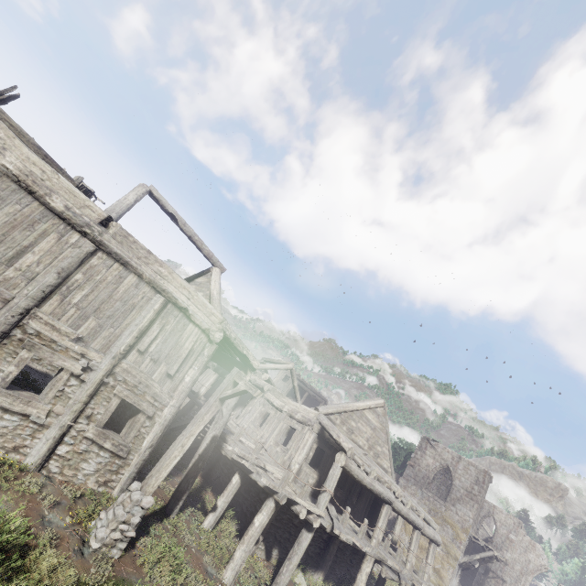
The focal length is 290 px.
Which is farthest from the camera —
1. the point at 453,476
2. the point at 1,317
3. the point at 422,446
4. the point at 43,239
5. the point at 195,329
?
the point at 422,446

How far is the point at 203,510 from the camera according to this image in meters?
12.1

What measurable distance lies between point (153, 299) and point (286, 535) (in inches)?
459

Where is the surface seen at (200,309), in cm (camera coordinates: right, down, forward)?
(-310, 57, 988)

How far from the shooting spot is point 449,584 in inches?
873

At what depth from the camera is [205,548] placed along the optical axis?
9414 mm

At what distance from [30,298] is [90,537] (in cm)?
561

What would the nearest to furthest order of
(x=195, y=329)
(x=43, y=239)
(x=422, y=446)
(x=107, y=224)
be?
(x=43, y=239) → (x=107, y=224) → (x=195, y=329) → (x=422, y=446)

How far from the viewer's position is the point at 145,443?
8.88m

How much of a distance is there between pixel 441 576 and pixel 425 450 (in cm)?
897

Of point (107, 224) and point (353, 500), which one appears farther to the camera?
point (353, 500)

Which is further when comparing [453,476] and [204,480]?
[453,476]

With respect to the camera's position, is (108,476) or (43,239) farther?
(108,476)

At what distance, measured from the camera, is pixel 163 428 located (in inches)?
361

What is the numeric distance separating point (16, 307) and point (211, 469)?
41.7ft

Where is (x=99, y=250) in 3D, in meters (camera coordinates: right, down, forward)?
(-5.27, -1.16, 7.98)

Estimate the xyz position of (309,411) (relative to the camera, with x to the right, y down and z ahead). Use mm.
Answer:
(802, 5938, 14672)

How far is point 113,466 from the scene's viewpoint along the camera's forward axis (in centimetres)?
841

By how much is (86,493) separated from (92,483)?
42cm

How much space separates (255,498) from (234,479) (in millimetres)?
2398

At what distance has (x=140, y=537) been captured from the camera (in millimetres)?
7590

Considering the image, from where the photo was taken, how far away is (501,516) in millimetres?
40125

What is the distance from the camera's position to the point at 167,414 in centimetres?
921
